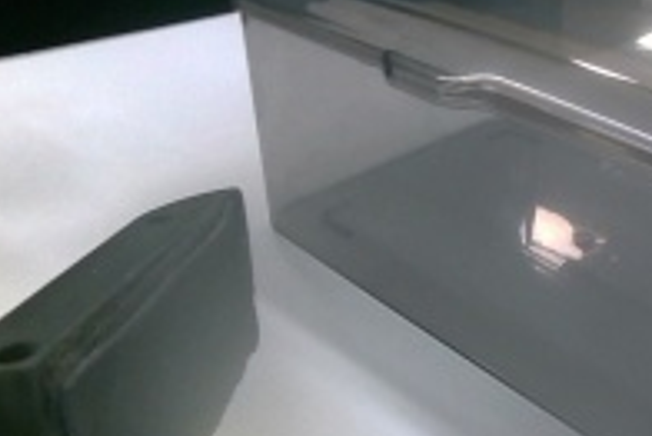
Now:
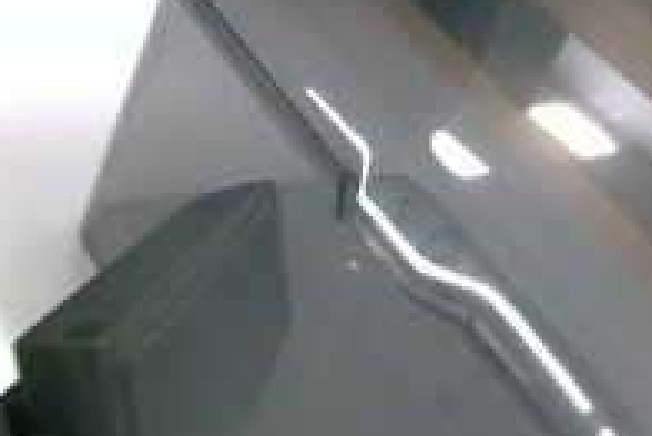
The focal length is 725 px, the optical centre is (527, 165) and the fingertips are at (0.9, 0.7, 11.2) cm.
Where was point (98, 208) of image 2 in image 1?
[279, 210]
